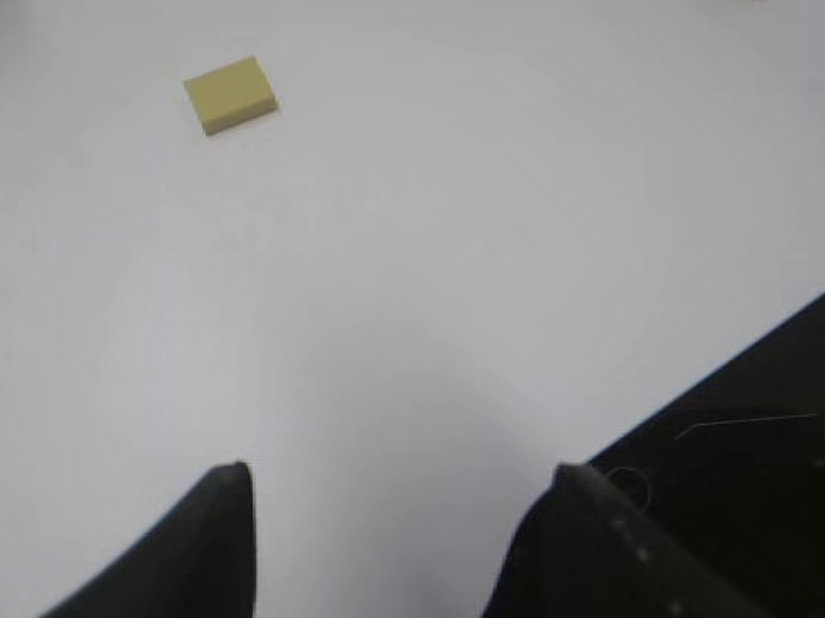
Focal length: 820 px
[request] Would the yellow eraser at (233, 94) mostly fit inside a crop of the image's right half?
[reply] no
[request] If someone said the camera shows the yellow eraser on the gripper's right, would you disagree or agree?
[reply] disagree
